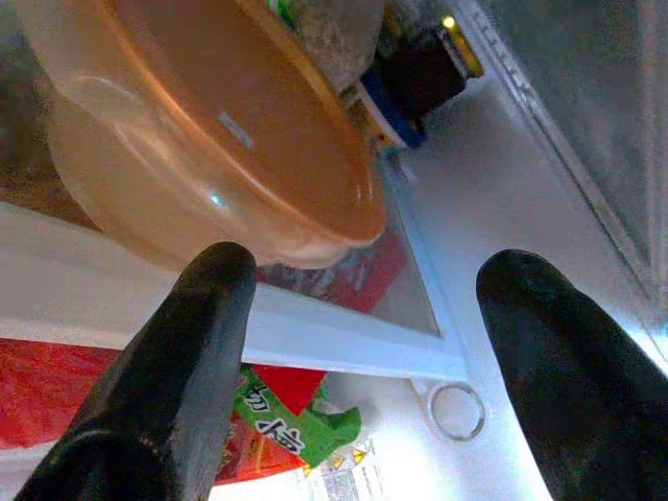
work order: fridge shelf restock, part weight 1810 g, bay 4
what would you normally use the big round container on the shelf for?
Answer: holding food
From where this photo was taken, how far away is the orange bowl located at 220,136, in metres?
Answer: ~0.105 metres
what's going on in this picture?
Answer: a gripper with two dark fingers is reaching into what looks like a fridge, with an orange-brown bowl on a shelf and some colorful packets below it.
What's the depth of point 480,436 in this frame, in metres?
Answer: ~0.349 metres
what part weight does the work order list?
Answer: 1810 g
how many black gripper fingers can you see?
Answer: there are two.
